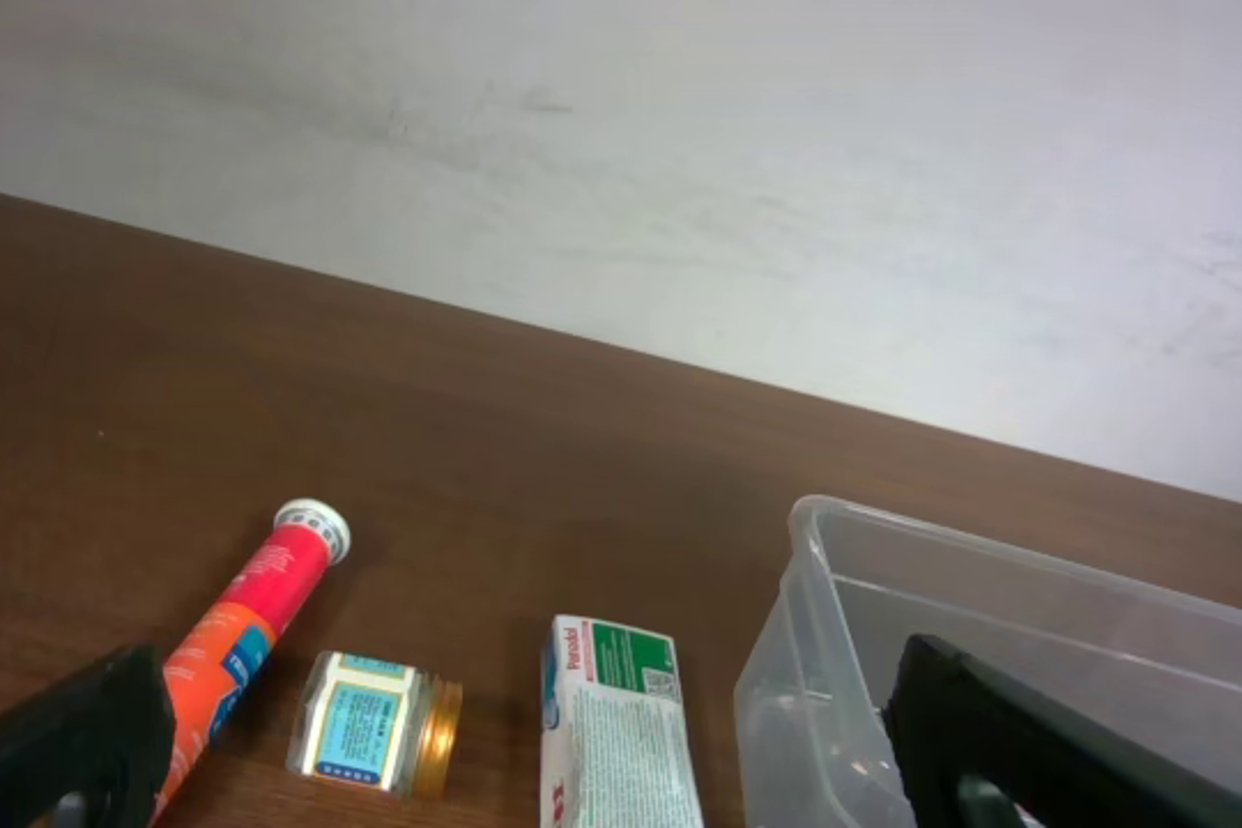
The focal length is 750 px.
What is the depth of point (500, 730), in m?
0.29
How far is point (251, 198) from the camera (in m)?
0.59
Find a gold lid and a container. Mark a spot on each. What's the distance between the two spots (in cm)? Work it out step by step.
Gold lid: pixel (435, 739), depth ≈ 23.9 cm
Container: pixel (380, 709), depth ≈ 23.9 cm
Difference in the image plane ≈ 2.0 cm
Depth difference = 23.9 − 23.9 = 0.0 cm
Straight-line distance = √(difference in the image plane² + depth difference²) = √(2.0² + 0.0²) = 2.0 cm
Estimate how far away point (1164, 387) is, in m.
0.61
